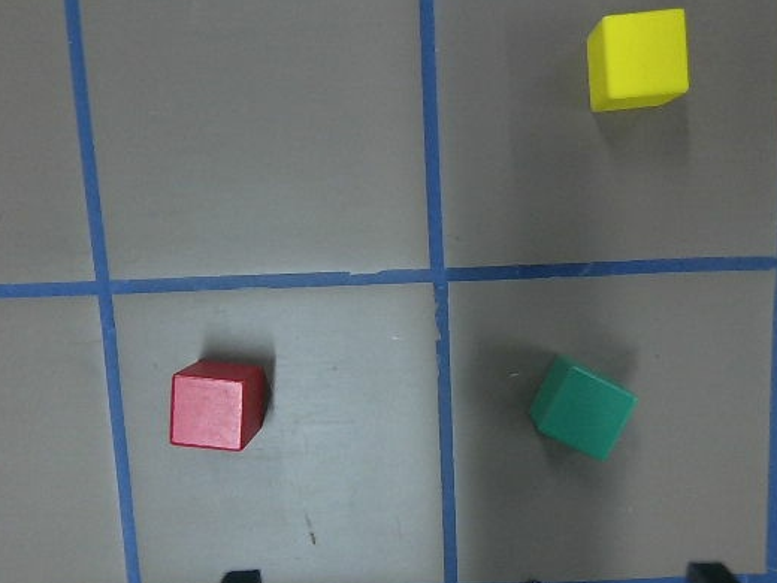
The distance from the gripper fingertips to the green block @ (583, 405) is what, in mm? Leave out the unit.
303
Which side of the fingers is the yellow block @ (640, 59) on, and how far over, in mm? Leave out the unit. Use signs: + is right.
121
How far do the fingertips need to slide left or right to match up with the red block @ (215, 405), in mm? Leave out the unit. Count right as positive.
-145
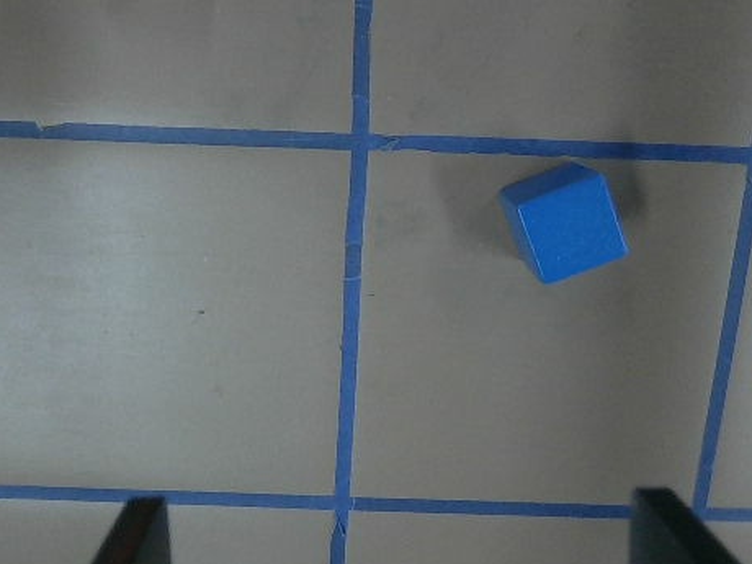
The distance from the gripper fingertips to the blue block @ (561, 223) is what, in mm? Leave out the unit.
279
